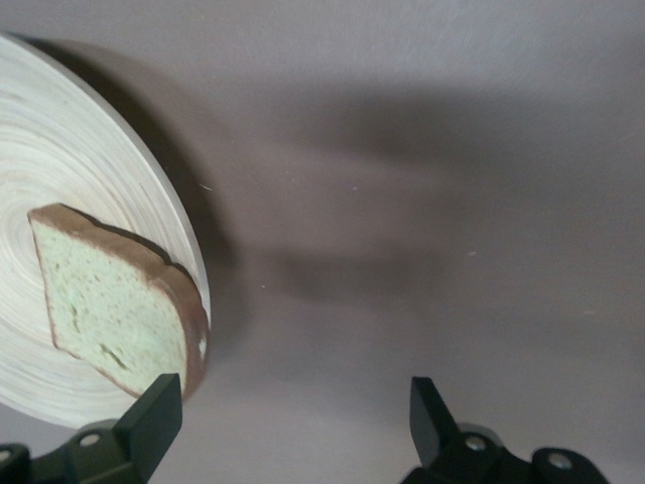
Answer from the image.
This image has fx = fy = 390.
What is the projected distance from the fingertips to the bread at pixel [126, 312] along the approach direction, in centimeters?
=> Something like 8.7 centimeters.
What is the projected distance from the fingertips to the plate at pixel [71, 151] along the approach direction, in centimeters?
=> Something like 9.3 centimeters.
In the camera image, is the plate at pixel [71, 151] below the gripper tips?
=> No.
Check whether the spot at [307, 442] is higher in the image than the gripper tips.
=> No.
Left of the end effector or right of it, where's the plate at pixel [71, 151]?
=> For the plate at pixel [71, 151], it's left.
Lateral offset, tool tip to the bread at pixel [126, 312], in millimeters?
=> Best guess: 116 millimeters to the left.
